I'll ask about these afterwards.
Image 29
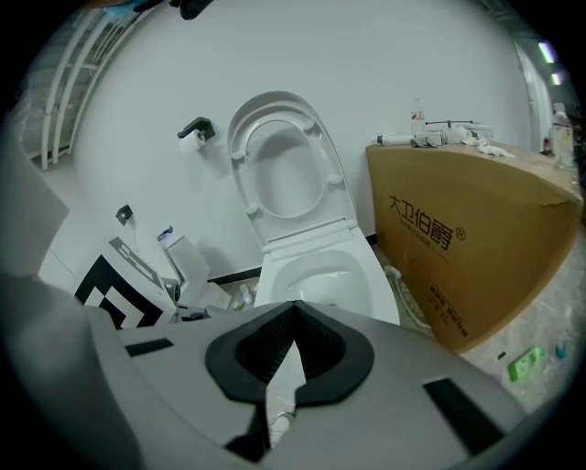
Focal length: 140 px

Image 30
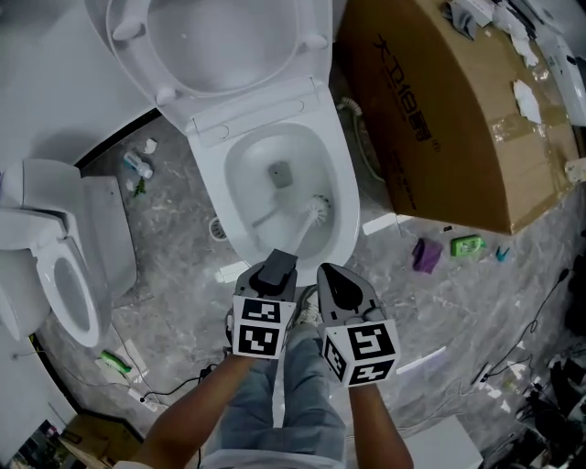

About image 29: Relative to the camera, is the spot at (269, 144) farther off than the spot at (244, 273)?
nope
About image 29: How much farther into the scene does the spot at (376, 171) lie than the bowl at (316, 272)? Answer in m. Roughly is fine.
0.09 m
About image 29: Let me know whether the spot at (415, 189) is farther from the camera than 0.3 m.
yep
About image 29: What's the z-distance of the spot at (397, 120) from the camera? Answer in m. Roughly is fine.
0.52 m
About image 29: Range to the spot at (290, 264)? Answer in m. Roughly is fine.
0.48 m
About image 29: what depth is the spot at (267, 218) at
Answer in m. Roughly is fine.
0.50 m
